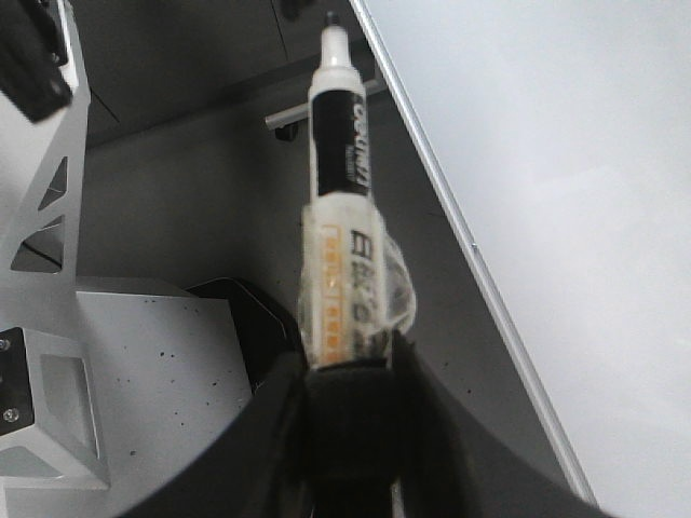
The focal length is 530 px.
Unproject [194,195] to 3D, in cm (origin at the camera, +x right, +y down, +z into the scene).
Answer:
(-35.0, -12.1, 126.3)

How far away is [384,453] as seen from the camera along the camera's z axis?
0.242ft

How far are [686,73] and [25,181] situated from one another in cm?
49.7

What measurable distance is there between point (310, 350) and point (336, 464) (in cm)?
4.2

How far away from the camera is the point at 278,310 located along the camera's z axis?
44.51 inches

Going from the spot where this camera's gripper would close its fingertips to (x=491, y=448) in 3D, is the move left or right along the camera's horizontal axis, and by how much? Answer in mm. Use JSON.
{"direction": "right", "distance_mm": 18}

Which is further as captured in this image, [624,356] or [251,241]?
[251,241]

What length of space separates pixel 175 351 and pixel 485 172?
51.4 cm

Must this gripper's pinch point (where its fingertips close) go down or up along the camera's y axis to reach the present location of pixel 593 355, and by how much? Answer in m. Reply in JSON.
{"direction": "down", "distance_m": 0.043}

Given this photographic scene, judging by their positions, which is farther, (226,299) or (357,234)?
(226,299)

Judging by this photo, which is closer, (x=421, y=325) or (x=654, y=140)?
(x=654, y=140)

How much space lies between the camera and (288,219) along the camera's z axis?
1229 millimetres

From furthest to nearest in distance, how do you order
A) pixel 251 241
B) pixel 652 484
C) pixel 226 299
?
pixel 251 241, pixel 226 299, pixel 652 484

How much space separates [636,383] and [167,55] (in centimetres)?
103.6

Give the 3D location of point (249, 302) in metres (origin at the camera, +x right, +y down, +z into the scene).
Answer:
(-0.181, 0.110, 1.041)

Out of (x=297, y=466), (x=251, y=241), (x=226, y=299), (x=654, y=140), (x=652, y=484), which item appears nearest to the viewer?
(x=297, y=466)

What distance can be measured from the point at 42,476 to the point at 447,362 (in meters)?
0.789

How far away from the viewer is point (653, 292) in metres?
0.328

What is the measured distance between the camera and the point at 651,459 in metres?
0.343

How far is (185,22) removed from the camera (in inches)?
40.30

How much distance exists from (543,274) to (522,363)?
0.077 metres

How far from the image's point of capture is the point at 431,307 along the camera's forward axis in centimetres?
113.4

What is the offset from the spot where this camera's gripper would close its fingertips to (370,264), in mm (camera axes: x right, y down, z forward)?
(3, -28, 4)

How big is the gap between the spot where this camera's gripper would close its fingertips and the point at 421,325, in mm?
1030

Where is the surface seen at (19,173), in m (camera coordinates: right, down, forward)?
(-0.277, -0.063, 0.462)

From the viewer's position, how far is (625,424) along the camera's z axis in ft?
1.166

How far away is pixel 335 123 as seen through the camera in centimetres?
13.0
